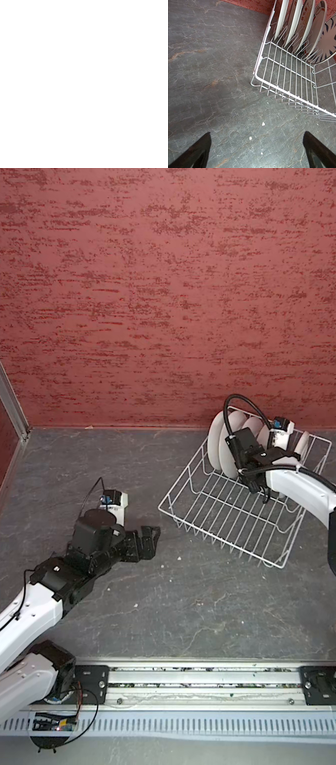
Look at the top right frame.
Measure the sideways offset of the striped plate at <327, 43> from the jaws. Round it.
Roughly 28 cm to the right.

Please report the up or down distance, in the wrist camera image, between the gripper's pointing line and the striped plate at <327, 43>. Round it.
Target offset 5 cm up.

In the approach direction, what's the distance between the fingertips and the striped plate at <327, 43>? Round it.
33 cm in the pointing direction.

